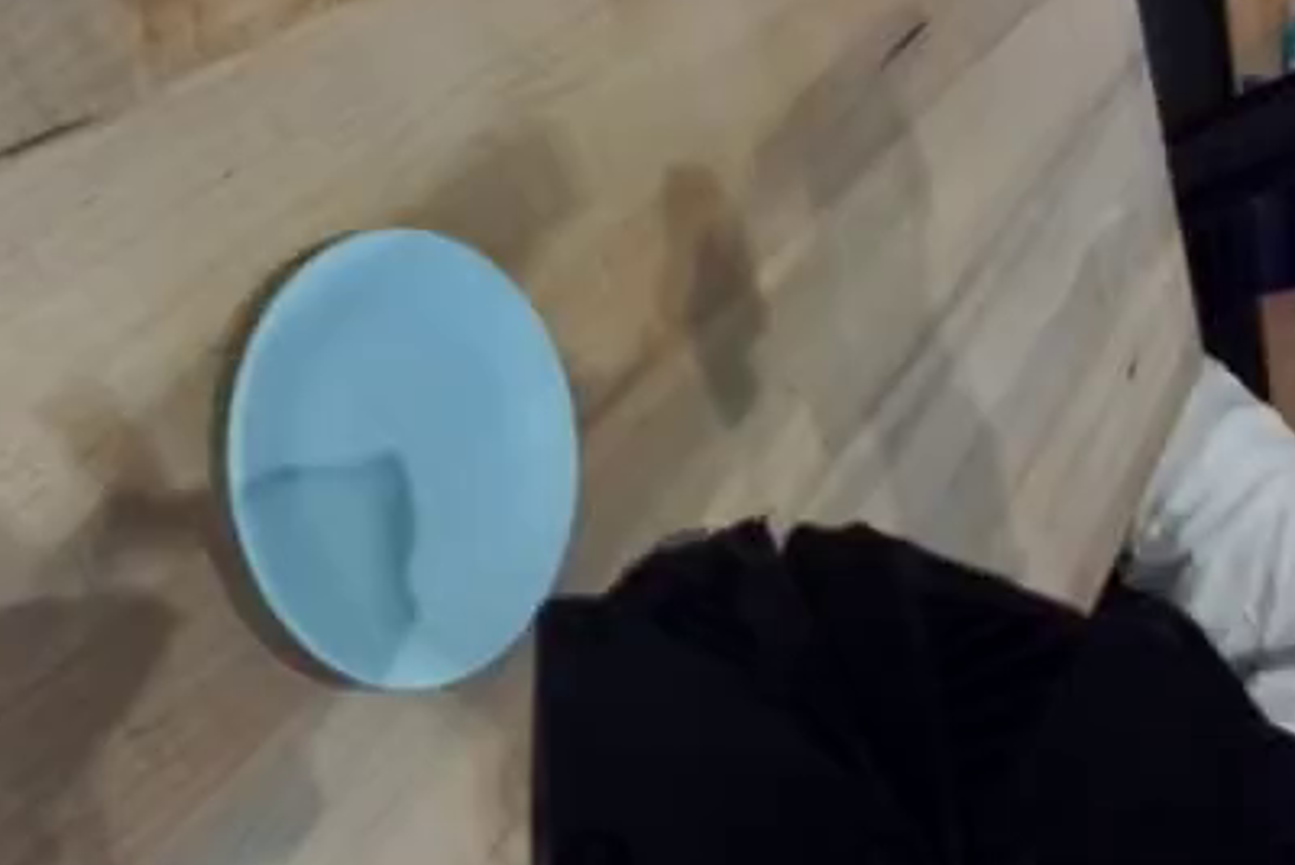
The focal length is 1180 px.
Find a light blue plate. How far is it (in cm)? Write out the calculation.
Position in the image: (399, 468)
Edge pixels: (403, 231), (403, 688)
Span in pixels = 688 − 231 = 457 px
Actual span ≈ 11.3 cm
Distance = focal length × actual span / span in pixels = 1180 × 11.3 / 457 = 29.2 cm
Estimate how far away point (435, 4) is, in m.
0.314
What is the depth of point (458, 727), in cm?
31.3
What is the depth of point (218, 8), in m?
0.266
